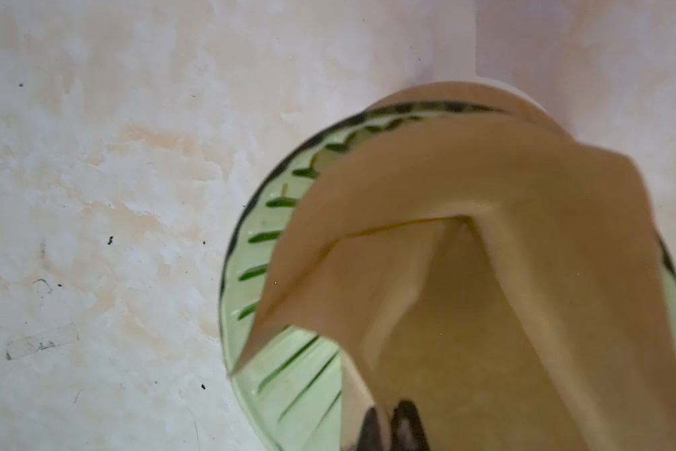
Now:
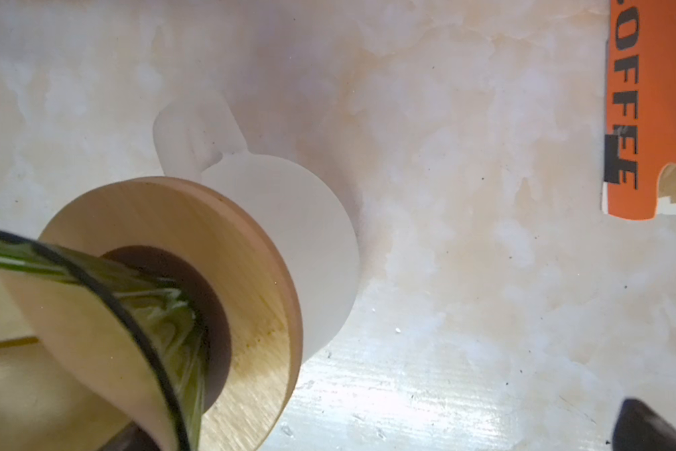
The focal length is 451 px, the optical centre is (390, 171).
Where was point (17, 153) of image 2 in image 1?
[201, 45]
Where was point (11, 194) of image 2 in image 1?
[189, 88]
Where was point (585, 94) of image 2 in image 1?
out of view
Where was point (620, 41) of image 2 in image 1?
out of view
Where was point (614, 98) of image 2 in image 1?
out of view
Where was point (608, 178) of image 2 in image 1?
out of view
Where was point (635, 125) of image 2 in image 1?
out of view
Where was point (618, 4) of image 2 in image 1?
out of view
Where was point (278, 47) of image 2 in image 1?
out of view
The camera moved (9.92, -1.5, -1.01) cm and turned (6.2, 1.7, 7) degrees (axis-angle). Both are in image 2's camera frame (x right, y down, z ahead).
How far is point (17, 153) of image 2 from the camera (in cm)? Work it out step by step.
In image 1: (201, 45)
Lens distortion: small, but non-square pixels can throw off triangulation
Depth by eye: about 26.3 cm
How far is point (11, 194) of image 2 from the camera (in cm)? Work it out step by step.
In image 1: (189, 88)
Lens distortion: small
Corrected for the turn = (189, 88) rotated by (-6.2, -1.7, -7) degrees = (169, 163)
Disparity in x = 169 - 11 = 158 px
Pixels from centre = 169 - 390 = -221 px
Depth = (focal length * move right - pixels from centre * move ahead) / disparity = (451 * 9.92 - (-221) * (-1.01)) / 158 = (4473.92 - 223.21) / 158 = 4250.71 / 158 = 26.9 cm
